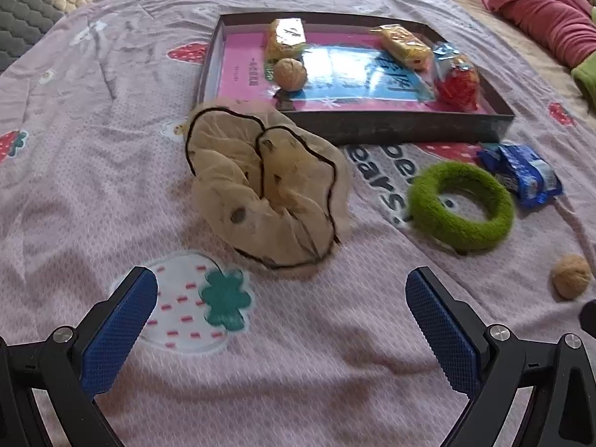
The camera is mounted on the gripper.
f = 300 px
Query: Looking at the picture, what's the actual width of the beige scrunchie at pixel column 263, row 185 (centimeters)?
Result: ~8.5 cm
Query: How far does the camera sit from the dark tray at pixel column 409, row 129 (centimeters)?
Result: ~23.2 cm
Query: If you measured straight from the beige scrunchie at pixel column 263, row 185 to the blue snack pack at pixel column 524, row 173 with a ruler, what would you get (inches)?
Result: ~8.1 in
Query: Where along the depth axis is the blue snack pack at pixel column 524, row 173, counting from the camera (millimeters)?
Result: ~184 mm
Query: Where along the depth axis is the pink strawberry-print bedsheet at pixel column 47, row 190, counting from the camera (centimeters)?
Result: ~18.3 cm
